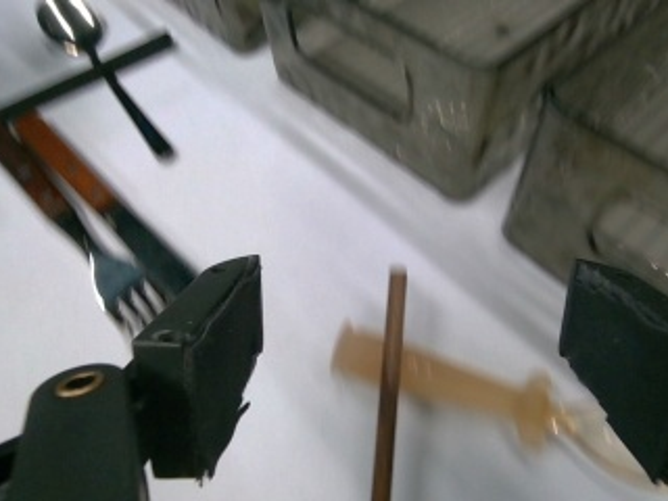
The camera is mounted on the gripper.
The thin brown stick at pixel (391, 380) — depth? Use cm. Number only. 15.9
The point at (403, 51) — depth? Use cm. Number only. 17.2
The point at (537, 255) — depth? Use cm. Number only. 18.6
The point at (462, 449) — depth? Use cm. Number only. 15.7
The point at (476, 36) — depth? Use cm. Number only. 28.1
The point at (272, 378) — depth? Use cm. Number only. 18.1
